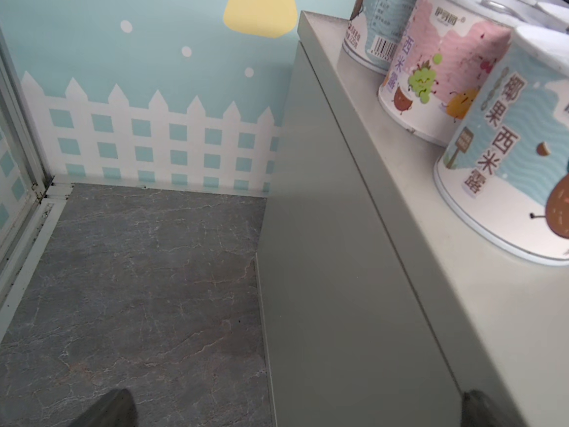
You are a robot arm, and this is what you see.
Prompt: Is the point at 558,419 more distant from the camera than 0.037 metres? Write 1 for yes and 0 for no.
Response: 1

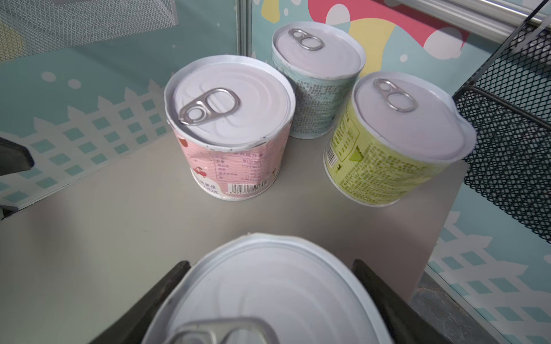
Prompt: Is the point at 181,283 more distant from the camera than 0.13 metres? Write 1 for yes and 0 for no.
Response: 0

